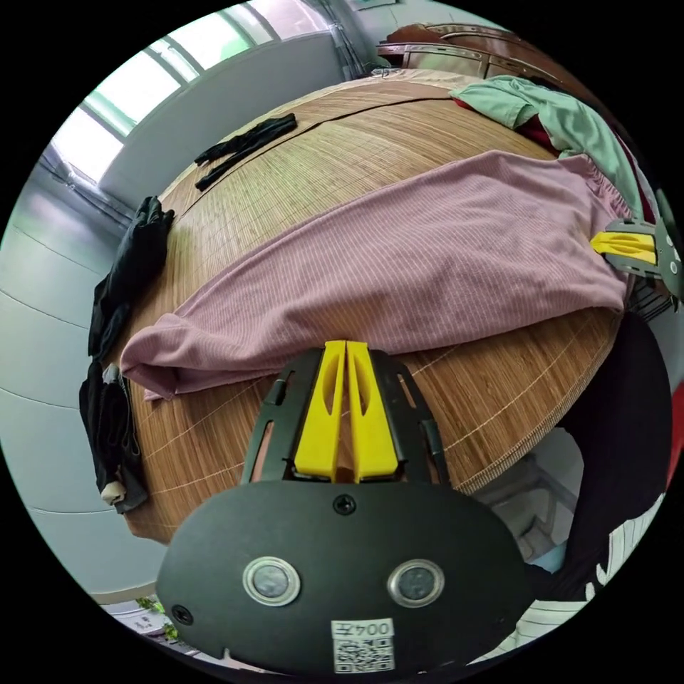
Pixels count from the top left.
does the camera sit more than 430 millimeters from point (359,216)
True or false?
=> false
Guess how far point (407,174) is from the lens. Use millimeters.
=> 228 millimeters
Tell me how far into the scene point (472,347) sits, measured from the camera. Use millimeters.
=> 158 millimeters
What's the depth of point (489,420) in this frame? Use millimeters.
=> 142 millimeters
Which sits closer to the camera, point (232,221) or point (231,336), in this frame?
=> point (231,336)
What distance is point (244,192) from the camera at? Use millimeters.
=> 327 millimeters
